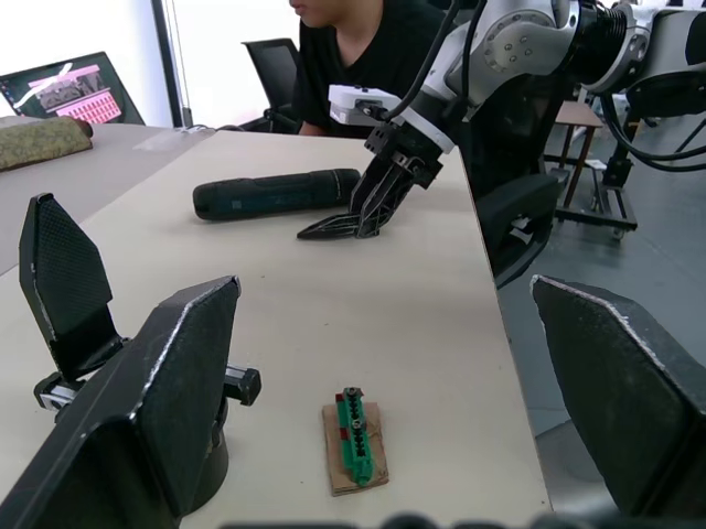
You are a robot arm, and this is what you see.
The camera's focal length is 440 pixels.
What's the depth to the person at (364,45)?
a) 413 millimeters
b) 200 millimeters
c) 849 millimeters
c) 849 millimeters

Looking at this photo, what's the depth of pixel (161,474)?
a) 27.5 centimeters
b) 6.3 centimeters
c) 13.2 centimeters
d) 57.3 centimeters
b) 6.3 centimeters

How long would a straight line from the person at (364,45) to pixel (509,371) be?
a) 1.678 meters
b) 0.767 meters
b) 0.767 meters

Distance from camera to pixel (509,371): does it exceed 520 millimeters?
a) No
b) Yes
a) No

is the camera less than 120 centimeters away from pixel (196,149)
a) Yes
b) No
a) Yes

